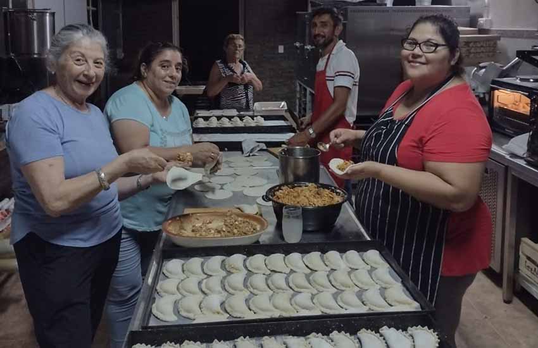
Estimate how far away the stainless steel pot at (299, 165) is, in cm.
252.5
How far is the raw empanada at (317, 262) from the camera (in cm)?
180.8
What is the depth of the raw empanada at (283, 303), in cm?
155.4
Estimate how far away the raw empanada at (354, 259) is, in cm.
180.2
